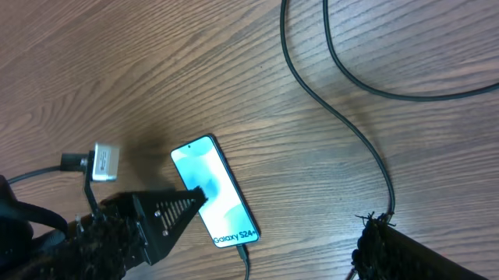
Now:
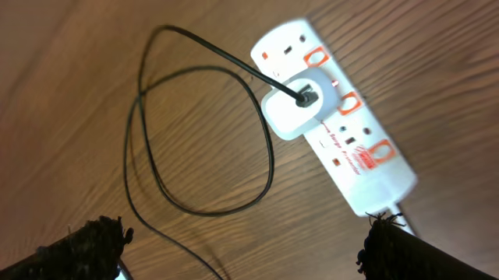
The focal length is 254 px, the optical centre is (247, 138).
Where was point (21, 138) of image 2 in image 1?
out of view
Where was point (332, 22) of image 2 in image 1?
out of view
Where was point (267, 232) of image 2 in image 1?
[488, 133]
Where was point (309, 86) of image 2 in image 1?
out of view
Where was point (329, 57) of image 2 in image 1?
out of view
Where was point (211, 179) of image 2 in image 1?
[425, 46]
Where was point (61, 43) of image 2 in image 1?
out of view
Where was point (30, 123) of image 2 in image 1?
out of view
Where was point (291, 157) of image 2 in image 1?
out of view
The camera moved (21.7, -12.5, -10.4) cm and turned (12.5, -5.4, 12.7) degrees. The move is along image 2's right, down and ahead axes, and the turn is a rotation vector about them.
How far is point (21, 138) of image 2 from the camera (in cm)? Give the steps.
Match in image 1: out of view, so can't triangulate
Depth by eye ≈ 49.7 cm
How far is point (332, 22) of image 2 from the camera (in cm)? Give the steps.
Match in image 1: out of view, so can't triangulate
Depth by eye ≈ 25.8 cm
